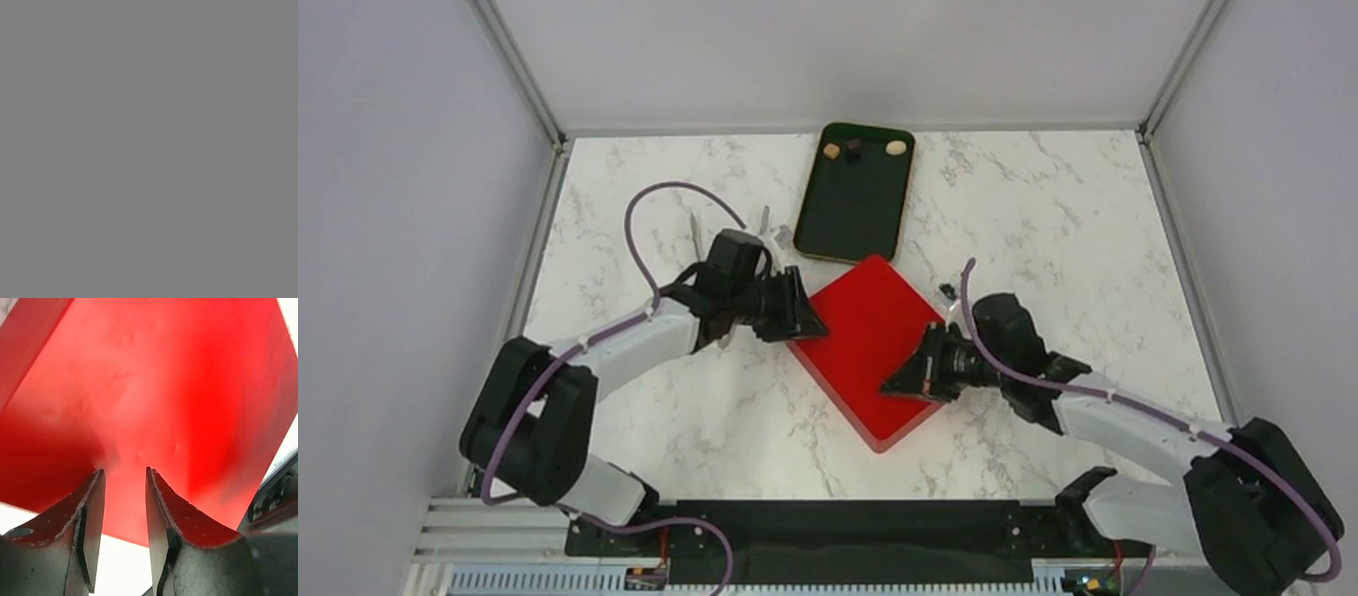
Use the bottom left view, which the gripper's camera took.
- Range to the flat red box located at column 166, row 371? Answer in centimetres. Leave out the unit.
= 15.9
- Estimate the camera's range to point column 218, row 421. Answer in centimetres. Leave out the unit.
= 20.6
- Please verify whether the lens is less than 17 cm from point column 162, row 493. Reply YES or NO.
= YES
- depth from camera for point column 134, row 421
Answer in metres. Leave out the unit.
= 0.154
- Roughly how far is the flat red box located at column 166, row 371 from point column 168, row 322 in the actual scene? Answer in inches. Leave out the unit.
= 1.0
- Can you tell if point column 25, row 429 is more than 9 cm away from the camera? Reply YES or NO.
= YES
